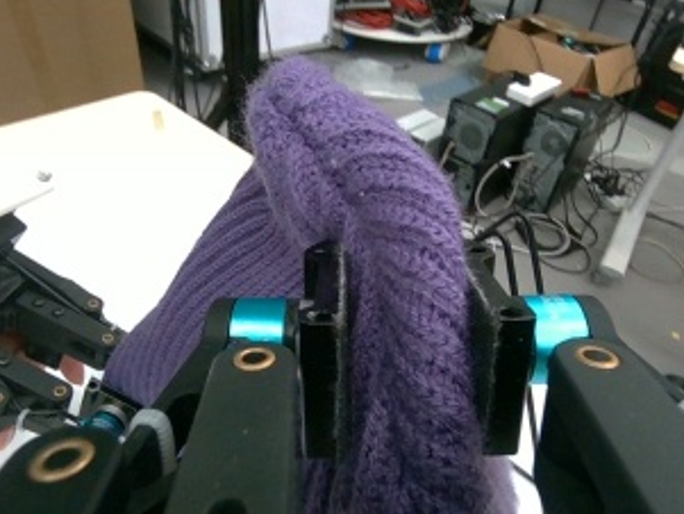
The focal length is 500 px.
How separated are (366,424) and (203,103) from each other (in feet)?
7.583

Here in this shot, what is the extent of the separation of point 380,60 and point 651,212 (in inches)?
62.00

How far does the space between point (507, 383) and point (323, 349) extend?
0.100 feet

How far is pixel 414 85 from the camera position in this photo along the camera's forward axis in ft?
8.163

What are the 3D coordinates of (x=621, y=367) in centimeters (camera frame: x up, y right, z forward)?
(-1.5, 3.9, 6.7)

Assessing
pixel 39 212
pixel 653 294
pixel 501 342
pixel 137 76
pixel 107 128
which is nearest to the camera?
pixel 501 342

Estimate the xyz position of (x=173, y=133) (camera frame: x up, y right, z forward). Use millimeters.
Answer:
(154, -208, 613)

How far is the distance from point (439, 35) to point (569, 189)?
1375 millimetres

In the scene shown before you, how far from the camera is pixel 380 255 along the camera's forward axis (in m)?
0.087

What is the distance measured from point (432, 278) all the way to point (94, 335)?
19.9 cm

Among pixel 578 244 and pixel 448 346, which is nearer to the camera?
pixel 448 346

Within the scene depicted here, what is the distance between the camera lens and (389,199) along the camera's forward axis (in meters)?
0.091

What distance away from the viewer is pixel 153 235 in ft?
1.510

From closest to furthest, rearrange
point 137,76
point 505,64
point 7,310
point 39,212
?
point 7,310, point 39,212, point 137,76, point 505,64

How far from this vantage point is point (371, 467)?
81 mm

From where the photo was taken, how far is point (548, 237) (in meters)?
1.649

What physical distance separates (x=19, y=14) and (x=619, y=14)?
2777 mm

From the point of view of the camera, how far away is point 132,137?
1.944 ft

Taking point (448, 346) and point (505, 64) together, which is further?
point (505, 64)

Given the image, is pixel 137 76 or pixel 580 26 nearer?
pixel 137 76

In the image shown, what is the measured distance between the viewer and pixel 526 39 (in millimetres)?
2309

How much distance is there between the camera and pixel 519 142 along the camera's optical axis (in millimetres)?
1601

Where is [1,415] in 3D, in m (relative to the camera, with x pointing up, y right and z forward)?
(-0.062, -0.133, 0.191)
